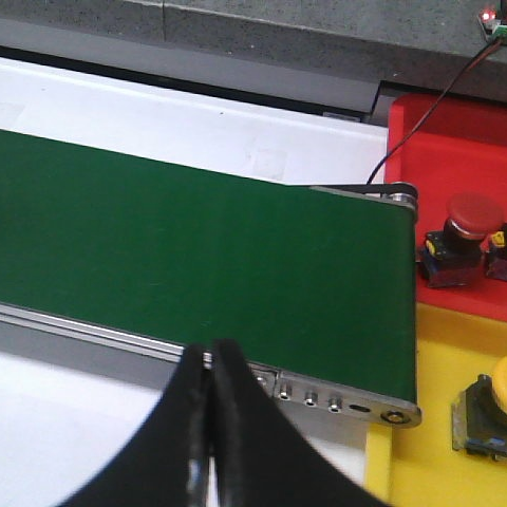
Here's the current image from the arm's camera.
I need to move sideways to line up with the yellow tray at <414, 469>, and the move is 12.6 cm right.
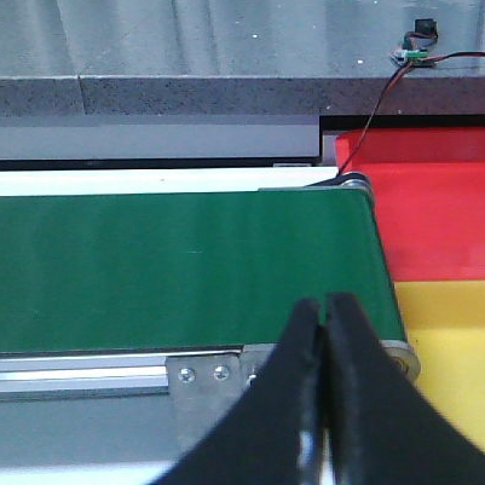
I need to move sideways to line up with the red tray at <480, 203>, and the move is 13.9 cm right.
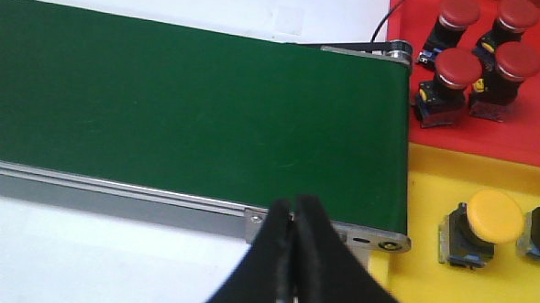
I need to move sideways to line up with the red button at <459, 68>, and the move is 13.3 cm right.
